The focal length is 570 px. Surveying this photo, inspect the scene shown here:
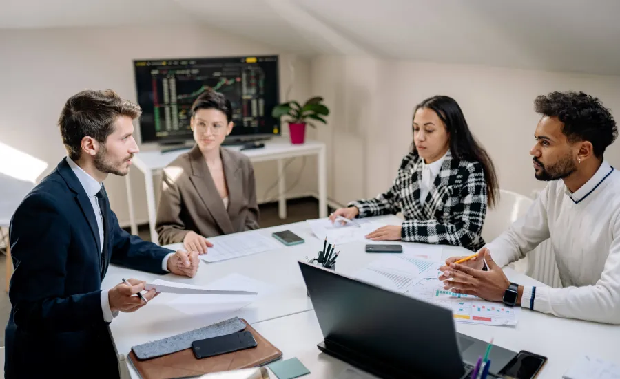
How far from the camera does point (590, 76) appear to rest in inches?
101

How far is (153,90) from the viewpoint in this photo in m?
3.98

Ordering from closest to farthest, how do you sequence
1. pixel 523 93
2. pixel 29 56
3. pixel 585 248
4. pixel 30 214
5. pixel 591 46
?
pixel 30 214
pixel 585 248
pixel 591 46
pixel 523 93
pixel 29 56

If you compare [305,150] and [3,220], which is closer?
[3,220]

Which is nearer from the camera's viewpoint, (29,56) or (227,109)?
(227,109)

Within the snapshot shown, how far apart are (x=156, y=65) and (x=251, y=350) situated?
9.71 feet

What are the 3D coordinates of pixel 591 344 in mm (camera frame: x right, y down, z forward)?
(692, 381, 1409)

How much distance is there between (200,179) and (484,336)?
145 centimetres

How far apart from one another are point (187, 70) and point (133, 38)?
499mm

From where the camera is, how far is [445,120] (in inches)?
90.0

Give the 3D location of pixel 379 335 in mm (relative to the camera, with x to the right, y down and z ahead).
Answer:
(153, 324, 1271)

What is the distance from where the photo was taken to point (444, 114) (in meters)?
2.29

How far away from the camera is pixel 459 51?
10.0 feet

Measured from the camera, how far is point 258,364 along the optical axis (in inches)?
53.3

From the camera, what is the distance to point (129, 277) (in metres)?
1.88

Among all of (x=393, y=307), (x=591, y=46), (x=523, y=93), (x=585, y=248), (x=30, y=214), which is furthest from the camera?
(x=523, y=93)

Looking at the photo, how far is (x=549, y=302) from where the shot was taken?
155cm

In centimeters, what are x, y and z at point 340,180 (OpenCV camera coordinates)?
(25, -7, 477)

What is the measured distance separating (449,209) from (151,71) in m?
2.51

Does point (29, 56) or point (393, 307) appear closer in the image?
point (393, 307)

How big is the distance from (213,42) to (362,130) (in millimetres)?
1344

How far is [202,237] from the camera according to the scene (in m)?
2.15

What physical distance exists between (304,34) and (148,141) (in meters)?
1.35
